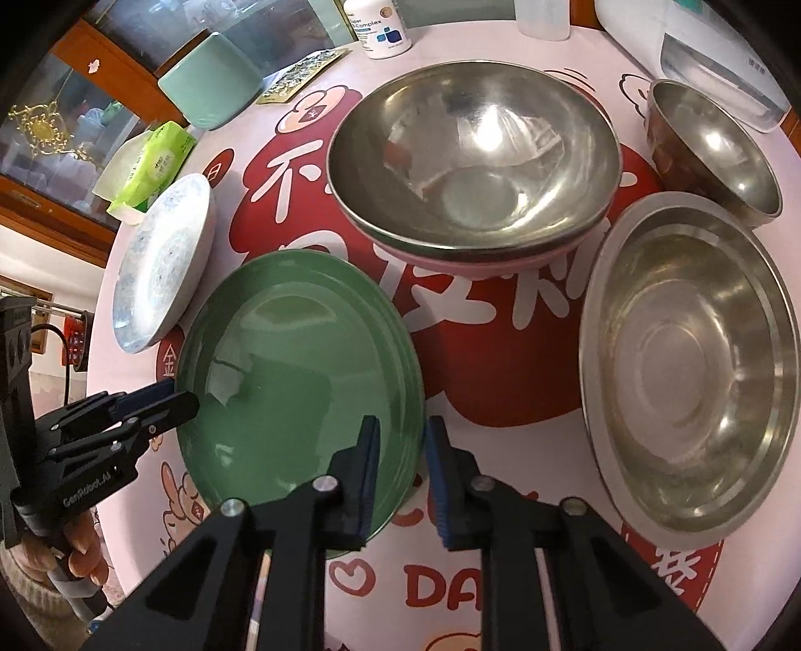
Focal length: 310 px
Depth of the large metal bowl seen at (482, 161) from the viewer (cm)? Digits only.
12.2
